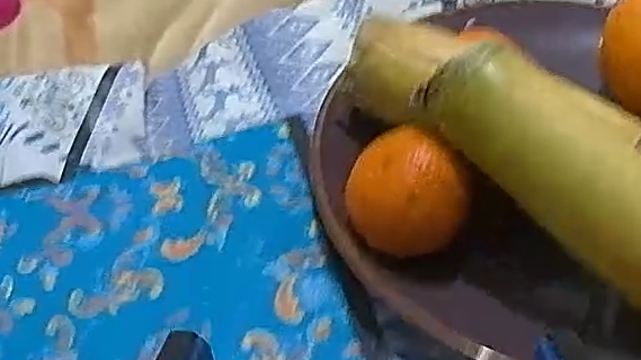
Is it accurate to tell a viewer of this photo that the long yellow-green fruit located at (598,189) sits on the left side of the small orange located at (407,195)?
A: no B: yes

A

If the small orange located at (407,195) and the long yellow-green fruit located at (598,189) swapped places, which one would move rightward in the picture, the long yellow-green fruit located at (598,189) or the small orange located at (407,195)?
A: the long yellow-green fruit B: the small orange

B

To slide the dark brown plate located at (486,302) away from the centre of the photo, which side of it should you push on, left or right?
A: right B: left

B

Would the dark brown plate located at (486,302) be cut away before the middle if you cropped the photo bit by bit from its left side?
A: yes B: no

B

